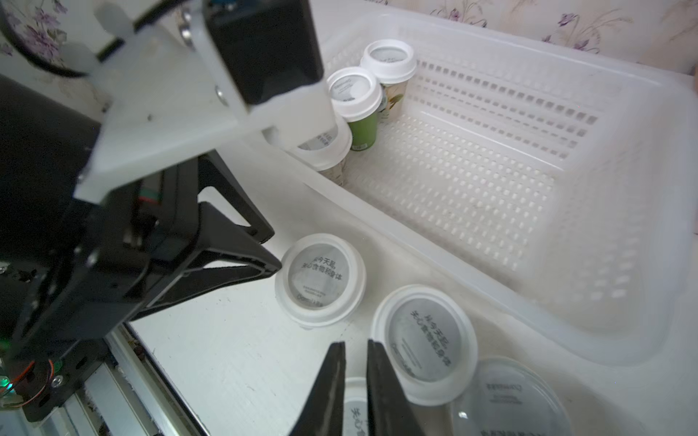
For the arm to point straight at the yogurt cup at (389, 59), its up/down shift in the gripper's own frame is 11.7 centimetres up.
Distance from the claw tips to the white basket at (529, 170) is estimated at 33.1 centimetres.
In this image, the depth of the yogurt cup at (389, 59) is roughly 32.6 centimetres.
Compared with the fingertips, the yogurt cup at (389, 59) sits off to the side by 4.8 centimetres right.
